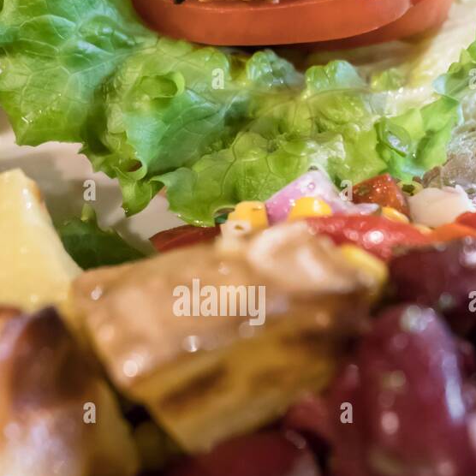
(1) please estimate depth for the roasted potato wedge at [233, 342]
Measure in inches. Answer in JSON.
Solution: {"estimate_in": 6.1}
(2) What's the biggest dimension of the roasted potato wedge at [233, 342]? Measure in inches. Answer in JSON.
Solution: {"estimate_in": 1.5}
